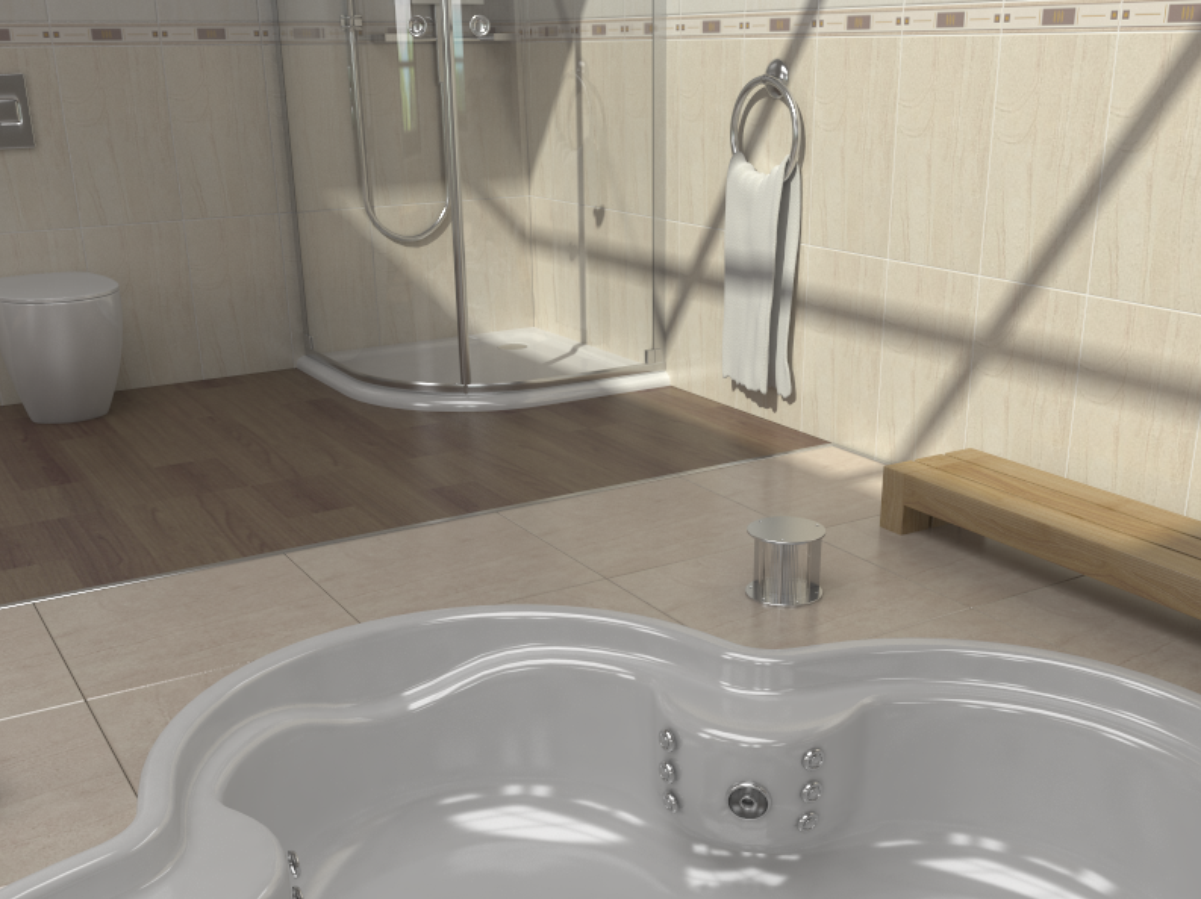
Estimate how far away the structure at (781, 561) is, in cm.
258.5
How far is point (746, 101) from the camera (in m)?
3.479
